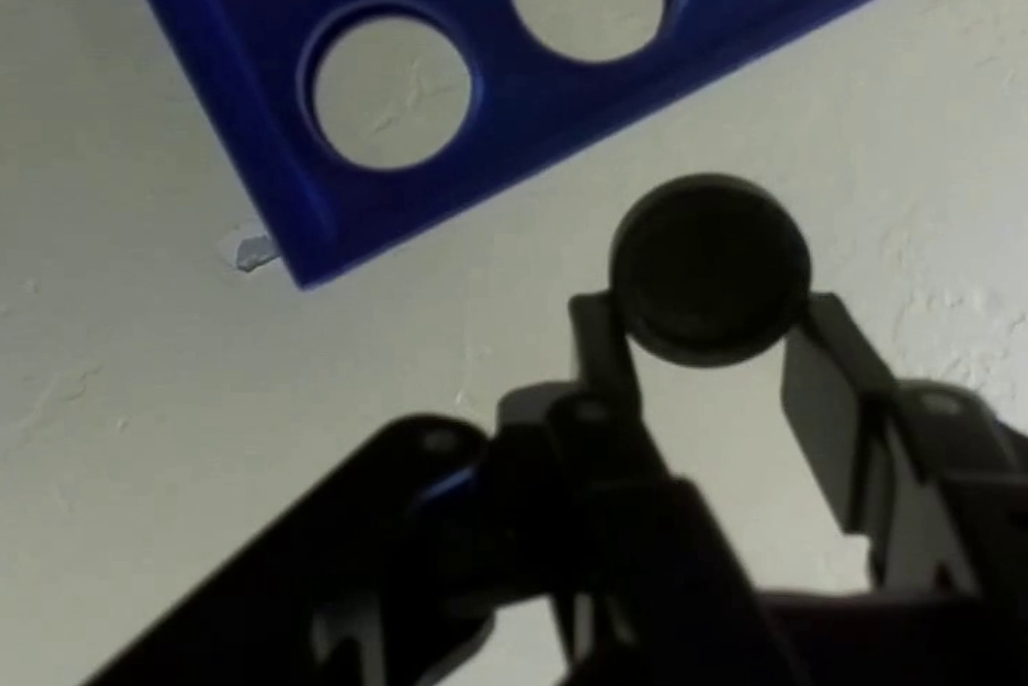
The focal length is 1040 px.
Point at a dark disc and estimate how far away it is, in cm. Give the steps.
Location: (712, 267)
Endpoints: (609, 270), (810, 270)
Apparent size = 810 − 609 = 201 px
Actual size ≈ 3.2 cm
Distance from the camera = focal length × actual size ÷ apparent size = 1040 × 3.2 ÷ 201 = 16.6 cm
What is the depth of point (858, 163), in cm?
32.9
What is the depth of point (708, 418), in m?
0.318
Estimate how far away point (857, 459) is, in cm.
13.6
